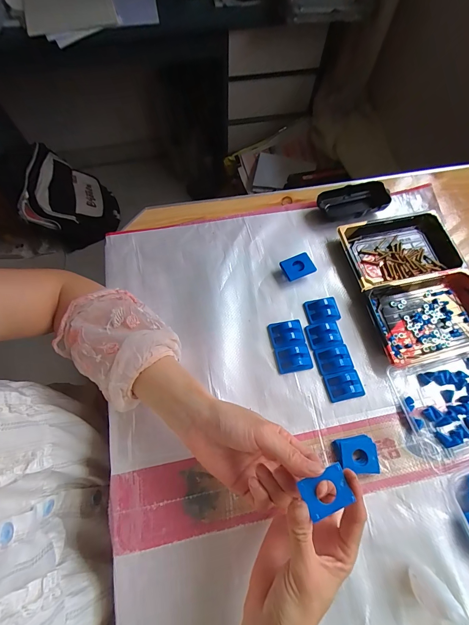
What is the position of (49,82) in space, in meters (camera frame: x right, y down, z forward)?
(-0.563, -0.702, 0.927)

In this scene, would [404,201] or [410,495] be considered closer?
[410,495]

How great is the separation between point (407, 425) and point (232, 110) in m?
1.222

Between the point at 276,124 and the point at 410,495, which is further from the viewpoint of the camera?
the point at 276,124

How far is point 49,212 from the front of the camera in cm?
126.0

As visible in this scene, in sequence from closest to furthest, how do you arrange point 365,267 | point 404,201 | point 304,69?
point 365,267 → point 404,201 → point 304,69

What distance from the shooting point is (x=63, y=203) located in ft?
4.243

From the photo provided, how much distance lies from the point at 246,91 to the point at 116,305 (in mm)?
1066

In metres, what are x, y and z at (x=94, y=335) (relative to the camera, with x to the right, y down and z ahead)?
(-0.152, 0.025, 0.330)

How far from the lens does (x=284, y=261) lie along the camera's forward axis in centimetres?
43.9

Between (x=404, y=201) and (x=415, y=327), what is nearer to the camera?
(x=415, y=327)

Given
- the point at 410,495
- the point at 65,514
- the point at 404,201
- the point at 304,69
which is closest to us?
the point at 410,495

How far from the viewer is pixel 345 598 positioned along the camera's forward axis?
30.6 centimetres

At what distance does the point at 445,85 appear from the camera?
3.546ft

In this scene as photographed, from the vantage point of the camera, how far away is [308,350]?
0.404m

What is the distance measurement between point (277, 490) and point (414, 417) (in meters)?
0.204

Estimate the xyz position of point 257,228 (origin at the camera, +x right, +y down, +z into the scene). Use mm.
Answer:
(35, -131, 477)

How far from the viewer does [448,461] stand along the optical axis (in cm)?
35.2

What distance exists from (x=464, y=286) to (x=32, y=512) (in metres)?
0.591

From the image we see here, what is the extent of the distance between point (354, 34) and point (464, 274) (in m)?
0.905

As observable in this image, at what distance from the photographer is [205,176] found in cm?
157.8

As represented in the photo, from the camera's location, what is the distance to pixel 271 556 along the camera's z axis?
27.9 cm

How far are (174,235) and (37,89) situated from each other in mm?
887
